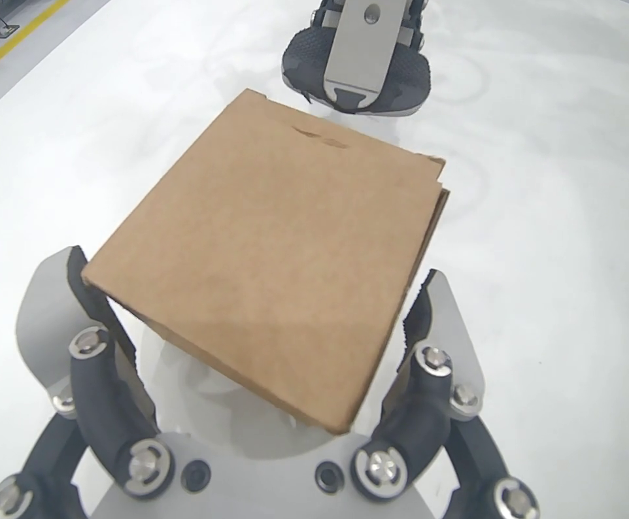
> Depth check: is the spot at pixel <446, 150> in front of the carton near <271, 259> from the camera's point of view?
No
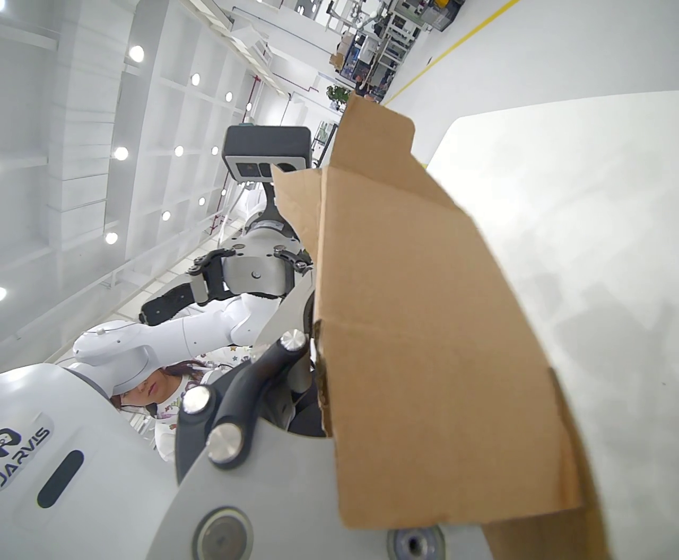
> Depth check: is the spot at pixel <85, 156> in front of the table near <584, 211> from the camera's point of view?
No
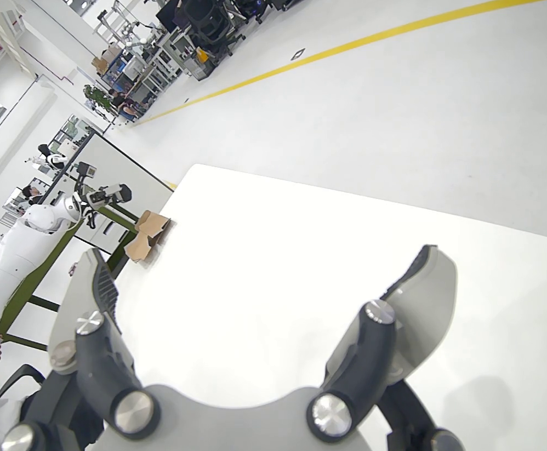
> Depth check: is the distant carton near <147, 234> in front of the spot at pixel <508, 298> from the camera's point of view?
No
